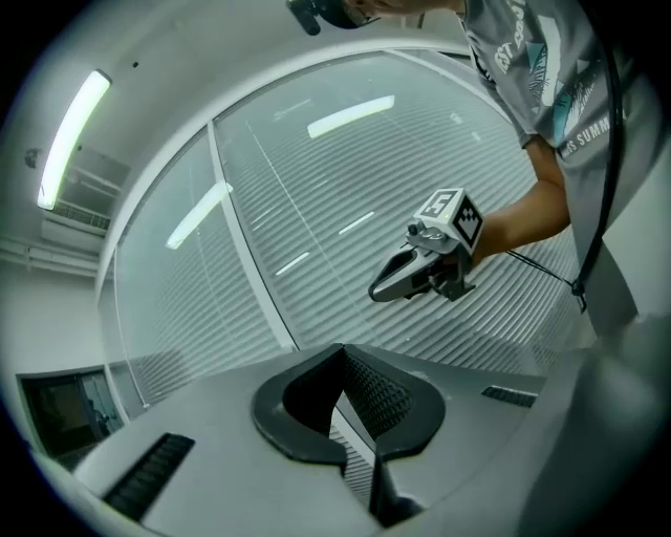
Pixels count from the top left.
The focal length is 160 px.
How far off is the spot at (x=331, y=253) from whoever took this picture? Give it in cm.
38.7 cm
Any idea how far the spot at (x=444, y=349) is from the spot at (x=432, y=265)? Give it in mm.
261 mm
